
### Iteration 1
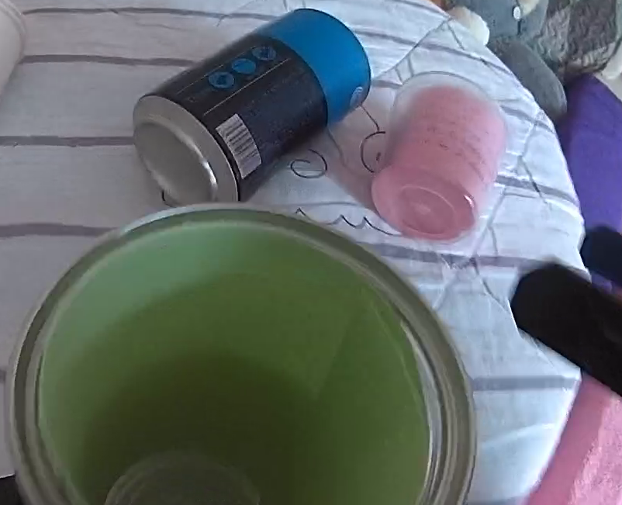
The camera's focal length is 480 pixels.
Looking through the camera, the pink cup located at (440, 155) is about 21.0 centimetres away.
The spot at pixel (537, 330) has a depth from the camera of 9.8 centimetres.
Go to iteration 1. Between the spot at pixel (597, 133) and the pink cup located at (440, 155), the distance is 61.7 centimetres.

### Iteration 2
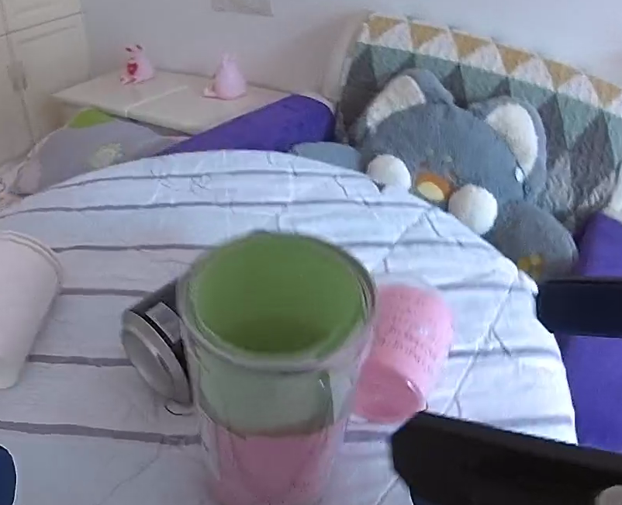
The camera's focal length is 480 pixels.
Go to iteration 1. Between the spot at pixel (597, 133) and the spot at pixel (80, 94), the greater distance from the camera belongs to the spot at pixel (597, 133).
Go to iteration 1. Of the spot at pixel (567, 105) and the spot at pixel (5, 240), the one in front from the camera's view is the spot at pixel (5, 240).
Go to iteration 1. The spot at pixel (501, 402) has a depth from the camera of 21.4 centimetres.
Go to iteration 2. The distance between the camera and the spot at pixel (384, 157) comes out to 94.0 centimetres.
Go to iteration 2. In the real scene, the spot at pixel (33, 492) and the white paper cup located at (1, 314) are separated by 11.4 centimetres, point to point.
